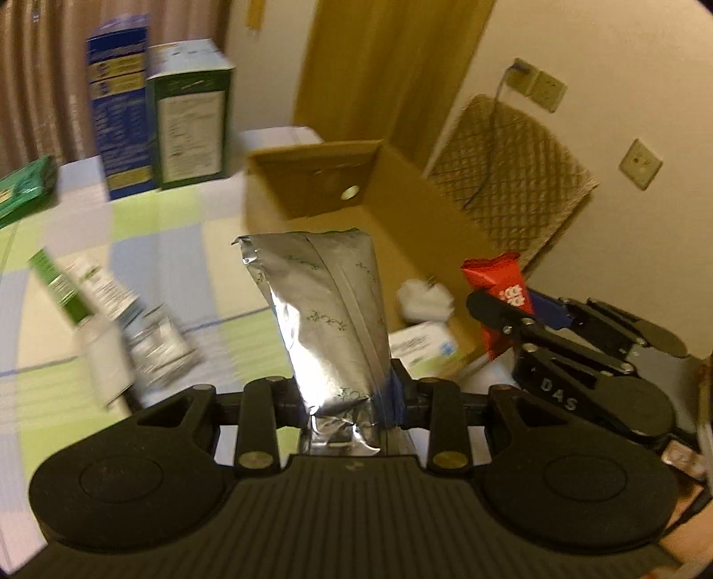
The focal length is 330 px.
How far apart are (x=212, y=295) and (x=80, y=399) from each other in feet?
0.696

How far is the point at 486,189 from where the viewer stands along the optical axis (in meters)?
0.811

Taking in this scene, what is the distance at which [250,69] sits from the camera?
2.821 feet

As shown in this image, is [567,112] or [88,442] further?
[567,112]

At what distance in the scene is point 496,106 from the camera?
0.725 meters

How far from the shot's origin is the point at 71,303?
0.269 meters

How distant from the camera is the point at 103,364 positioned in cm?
27.9

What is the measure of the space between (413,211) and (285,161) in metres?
0.192

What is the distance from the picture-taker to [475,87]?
803 mm

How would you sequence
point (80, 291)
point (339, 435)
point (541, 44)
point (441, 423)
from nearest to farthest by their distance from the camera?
1. point (441, 423)
2. point (339, 435)
3. point (80, 291)
4. point (541, 44)

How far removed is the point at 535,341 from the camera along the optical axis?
0.488 feet

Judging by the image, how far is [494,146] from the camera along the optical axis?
29.85 inches

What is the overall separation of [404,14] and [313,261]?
30.45 inches

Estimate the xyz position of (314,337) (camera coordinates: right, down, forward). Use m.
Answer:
(-0.014, 0.018, 0.115)

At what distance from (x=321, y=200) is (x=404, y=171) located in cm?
13.5

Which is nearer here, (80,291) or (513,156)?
(80,291)

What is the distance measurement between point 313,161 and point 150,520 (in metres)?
0.449

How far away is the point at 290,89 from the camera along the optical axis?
670 mm

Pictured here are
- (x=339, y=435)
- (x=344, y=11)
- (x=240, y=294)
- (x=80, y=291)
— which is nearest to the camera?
(x=339, y=435)

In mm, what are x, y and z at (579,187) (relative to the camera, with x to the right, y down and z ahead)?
(501, -216, 596)

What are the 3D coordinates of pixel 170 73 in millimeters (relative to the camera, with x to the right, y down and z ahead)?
(-253, -292, 340)

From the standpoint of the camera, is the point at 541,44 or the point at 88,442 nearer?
the point at 88,442

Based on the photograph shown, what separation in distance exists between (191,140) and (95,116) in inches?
6.56
